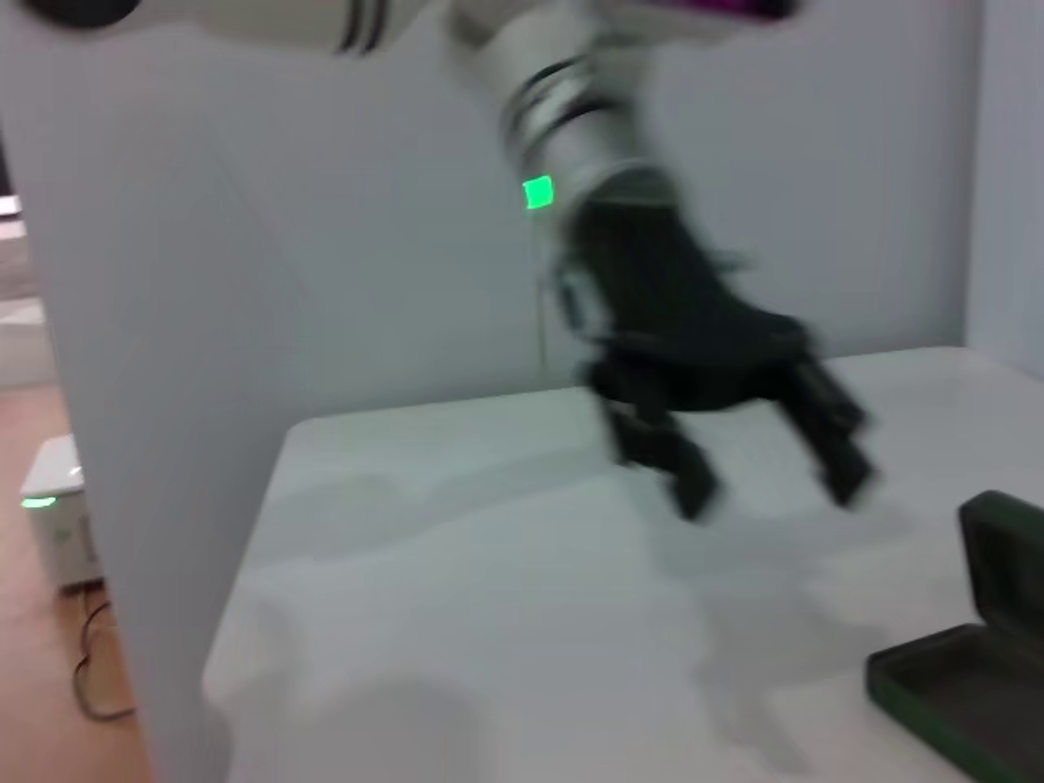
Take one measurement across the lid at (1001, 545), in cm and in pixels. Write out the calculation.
Physical size ≈ 6.1 cm
Edges: (1001, 493), (1001, 632)
Size in the image = 632 − 493 = 139 px
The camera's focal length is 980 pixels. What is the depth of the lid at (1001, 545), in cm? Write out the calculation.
Depth = focal length × physical size ÷ size in the image = 980 × 6.1 ÷ 139 = 43.0 cm
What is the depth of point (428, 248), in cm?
81.0
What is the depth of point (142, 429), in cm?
82.0
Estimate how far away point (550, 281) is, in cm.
84.0
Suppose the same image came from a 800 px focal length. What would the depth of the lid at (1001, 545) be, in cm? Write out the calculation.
Depth = focal length × physical size ÷ size in the image = 800 × 6.1 ÷ 139 = 35.1 cm
